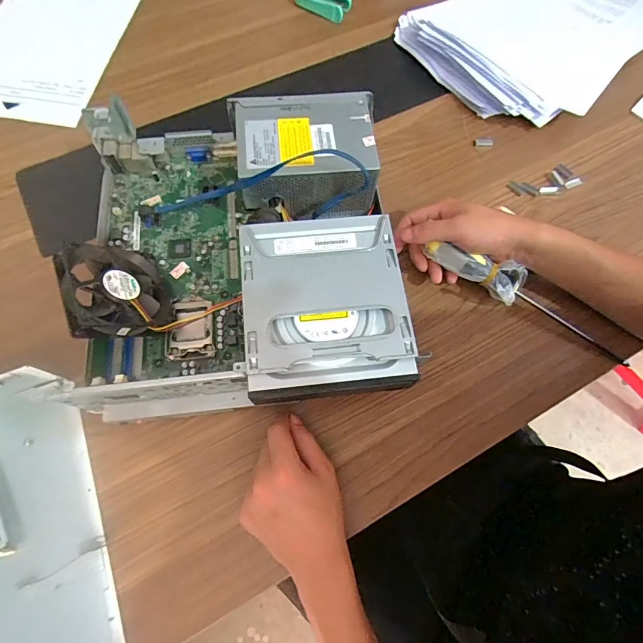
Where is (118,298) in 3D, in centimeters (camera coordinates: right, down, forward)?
(-19.3, -2.2, 36.2)

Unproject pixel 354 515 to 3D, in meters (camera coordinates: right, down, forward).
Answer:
(0.030, 0.180, 0.353)

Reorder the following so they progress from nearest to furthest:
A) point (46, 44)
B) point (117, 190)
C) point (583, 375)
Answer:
1. point (583, 375)
2. point (117, 190)
3. point (46, 44)

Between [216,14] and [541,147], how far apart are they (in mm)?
522

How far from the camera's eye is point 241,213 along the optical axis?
1.477 feet

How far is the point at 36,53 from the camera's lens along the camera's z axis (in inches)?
21.48

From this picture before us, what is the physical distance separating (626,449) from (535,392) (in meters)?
0.920

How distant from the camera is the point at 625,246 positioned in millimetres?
475

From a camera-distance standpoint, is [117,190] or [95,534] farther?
[117,190]

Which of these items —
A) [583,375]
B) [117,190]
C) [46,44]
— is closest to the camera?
[583,375]

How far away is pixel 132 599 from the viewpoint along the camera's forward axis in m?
0.328

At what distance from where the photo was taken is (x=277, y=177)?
39.3 cm

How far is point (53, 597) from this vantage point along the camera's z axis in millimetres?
325

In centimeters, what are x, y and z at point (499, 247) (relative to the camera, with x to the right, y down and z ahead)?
(18.5, -7.6, 39.4)

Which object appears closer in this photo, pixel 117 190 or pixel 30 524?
pixel 30 524

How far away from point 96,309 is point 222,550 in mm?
248

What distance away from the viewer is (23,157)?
48.3cm

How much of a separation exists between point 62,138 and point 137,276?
25.5 cm

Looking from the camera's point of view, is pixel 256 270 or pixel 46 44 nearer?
pixel 256 270

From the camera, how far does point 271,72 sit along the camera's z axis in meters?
0.563

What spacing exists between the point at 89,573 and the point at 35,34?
0.710 metres

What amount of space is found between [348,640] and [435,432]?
18.5 centimetres

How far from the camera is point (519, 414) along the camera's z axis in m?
0.389
